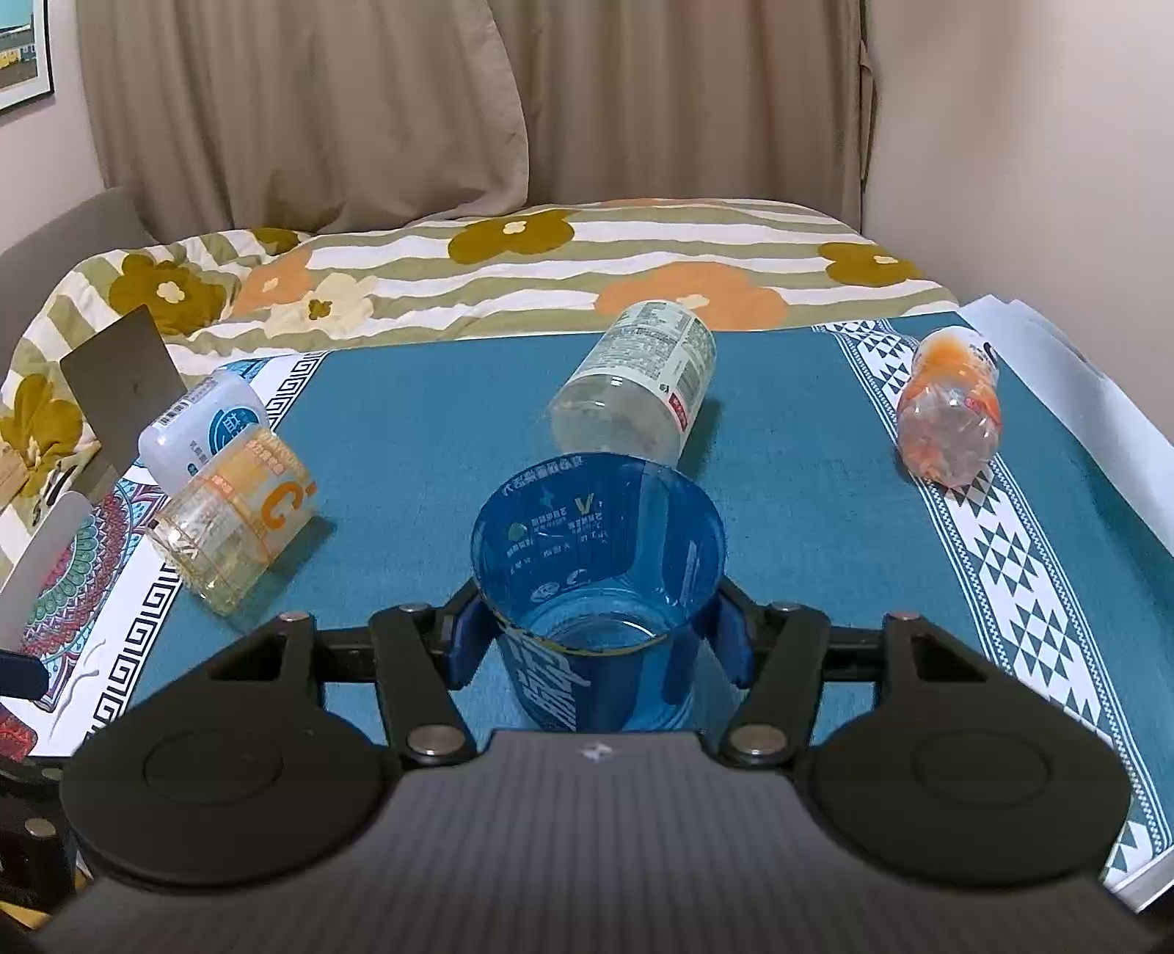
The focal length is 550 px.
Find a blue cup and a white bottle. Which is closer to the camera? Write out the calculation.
Blue cup: pixel (596, 555), depth: about 15.7 cm
White bottle: pixel (633, 395), depth: about 22.9 cm
Depths: 15.7 < 22.9
Closer to the camera: blue cup
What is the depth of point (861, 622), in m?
0.20
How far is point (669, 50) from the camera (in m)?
1.09
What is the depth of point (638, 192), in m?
1.35
